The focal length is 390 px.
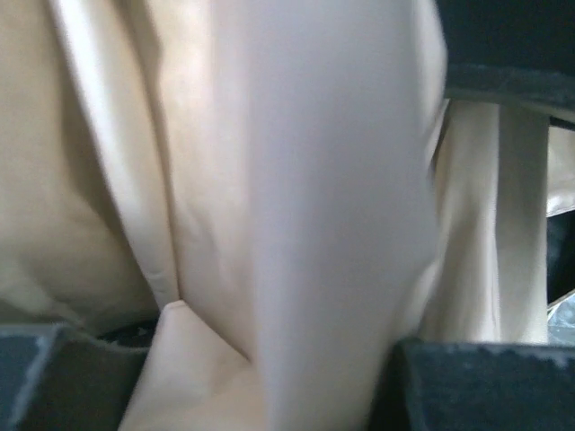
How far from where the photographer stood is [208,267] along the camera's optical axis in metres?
0.089

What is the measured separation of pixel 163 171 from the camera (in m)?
0.090

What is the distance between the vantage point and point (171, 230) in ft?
0.302

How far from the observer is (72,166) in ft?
0.311

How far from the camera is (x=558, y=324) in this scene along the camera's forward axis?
17.0 cm

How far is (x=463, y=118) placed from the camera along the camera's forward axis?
0.261 feet

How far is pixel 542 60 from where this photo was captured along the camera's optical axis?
0.047 m

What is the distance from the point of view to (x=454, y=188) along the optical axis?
82 mm

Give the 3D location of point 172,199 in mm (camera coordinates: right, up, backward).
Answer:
(-26, 4, -90)

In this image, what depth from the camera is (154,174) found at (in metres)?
0.089
